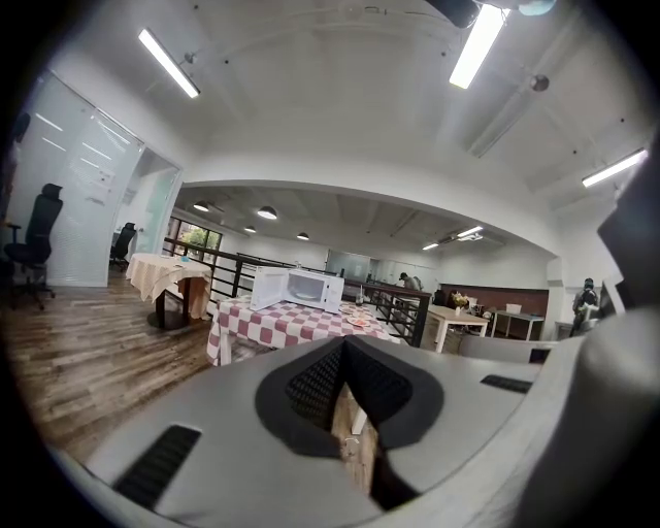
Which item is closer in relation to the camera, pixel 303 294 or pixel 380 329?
pixel 380 329

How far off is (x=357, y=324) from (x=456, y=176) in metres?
2.370

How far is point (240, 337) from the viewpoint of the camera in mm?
728

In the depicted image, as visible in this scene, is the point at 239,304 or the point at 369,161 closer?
the point at 239,304

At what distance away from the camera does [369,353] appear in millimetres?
82

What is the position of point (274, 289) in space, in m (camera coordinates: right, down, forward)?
(-0.394, 0.171, 0.981)

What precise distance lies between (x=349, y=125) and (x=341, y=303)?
249.6cm

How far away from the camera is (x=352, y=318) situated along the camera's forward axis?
102.6cm

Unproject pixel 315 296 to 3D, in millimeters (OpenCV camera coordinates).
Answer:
(-149, 251, 1159)

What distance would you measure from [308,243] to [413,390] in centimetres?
532.5

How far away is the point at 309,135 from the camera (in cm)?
196.4

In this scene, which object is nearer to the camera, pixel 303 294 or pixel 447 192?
pixel 303 294

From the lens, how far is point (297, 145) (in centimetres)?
199.2

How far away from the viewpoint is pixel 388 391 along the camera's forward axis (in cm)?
6.3

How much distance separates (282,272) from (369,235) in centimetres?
469.7

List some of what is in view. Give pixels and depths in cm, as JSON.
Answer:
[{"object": "microwave", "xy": [299, 289], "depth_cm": 116.3}]

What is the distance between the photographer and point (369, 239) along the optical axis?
5.355 m

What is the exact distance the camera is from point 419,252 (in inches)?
206.69
